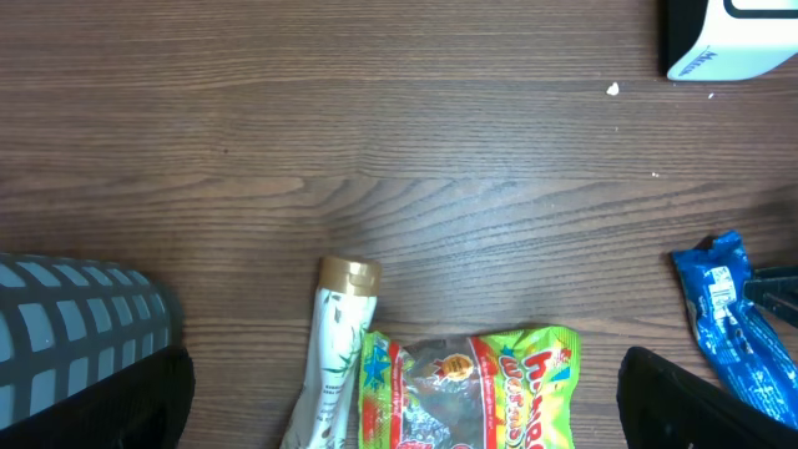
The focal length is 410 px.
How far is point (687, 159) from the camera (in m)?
0.36
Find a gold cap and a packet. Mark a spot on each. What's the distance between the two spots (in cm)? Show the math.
Gold cap: at (350, 275), depth ≈ 30.3 cm
Packet: at (466, 392), depth ≈ 30.5 cm
Offset across the image ≈ 12.5 cm
Depth offset = 30.5 − 30.3 = 0.2 cm
Total distance = √(offset across the image² + depth offset²) = √(12.5² + 0.2²) = 12.5 cm
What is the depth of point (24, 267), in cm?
20.3
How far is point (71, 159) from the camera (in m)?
0.35
